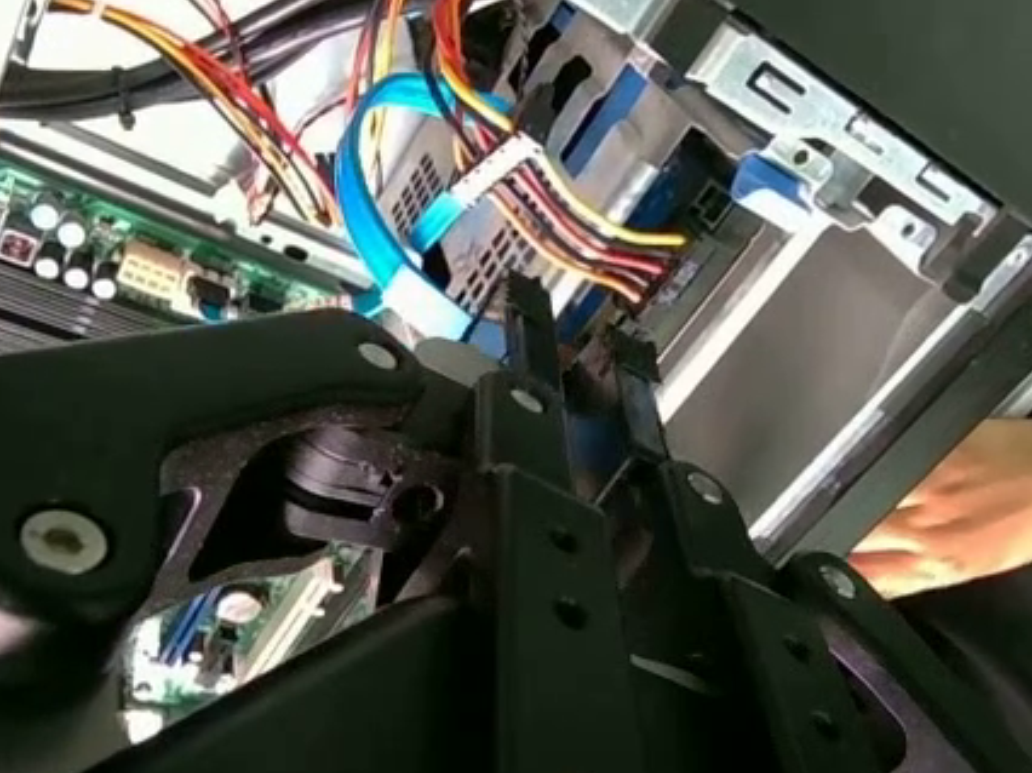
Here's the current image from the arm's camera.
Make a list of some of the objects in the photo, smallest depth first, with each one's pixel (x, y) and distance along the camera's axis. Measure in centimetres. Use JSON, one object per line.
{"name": "blue cable", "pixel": [446, 209], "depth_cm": 27.5}
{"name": "green circuit board", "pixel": [168, 677], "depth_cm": 45.7}

